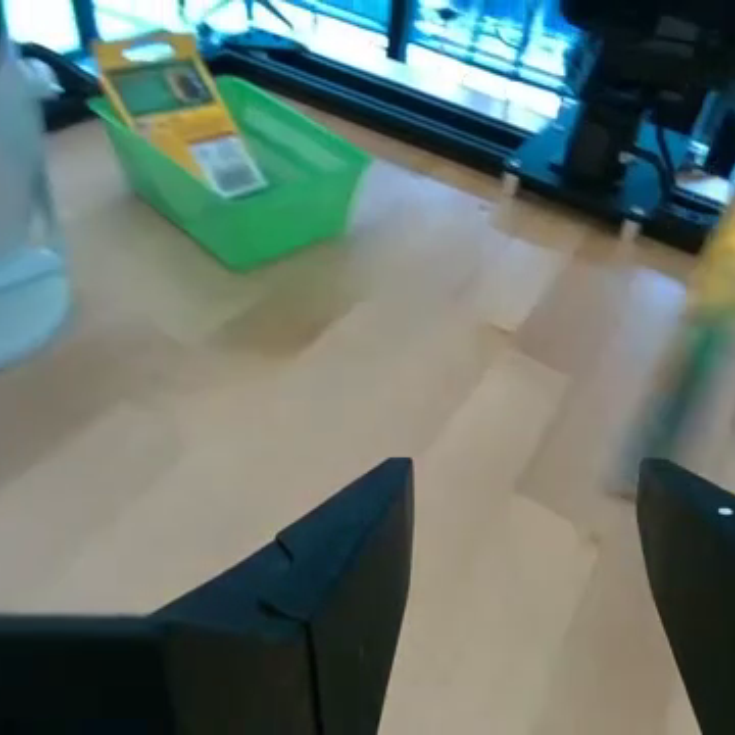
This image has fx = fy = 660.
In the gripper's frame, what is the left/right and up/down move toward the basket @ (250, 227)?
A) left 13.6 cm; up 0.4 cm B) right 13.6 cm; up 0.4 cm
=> A
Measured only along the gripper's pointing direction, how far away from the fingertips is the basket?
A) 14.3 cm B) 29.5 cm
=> B
